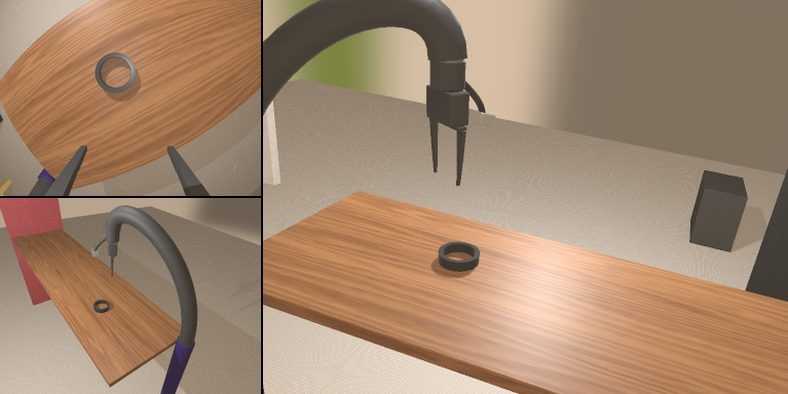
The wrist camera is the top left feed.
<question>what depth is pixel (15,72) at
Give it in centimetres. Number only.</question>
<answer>31.4</answer>
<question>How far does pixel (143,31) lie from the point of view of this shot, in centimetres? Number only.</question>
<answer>30.8</answer>
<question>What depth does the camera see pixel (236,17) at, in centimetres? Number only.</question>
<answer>29.5</answer>
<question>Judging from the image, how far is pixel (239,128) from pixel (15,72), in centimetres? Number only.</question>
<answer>222.7</answer>
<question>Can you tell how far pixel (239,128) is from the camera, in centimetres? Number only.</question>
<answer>139.1</answer>
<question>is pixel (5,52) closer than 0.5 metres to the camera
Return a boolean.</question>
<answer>False</answer>
